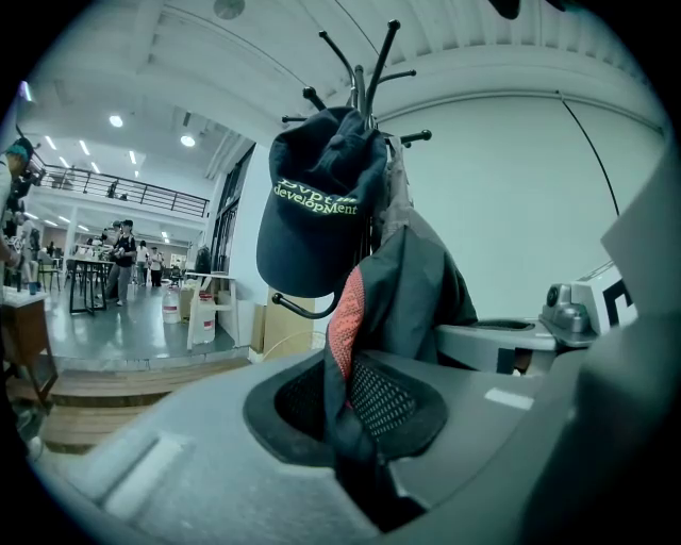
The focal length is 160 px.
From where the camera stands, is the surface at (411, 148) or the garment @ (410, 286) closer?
The garment @ (410, 286).
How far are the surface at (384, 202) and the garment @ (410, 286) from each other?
About 13 cm.
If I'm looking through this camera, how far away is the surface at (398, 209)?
About 17 cm.
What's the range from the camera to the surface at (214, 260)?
About 396 cm.
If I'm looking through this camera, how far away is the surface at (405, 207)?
About 17 cm.
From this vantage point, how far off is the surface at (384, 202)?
About 19 cm.
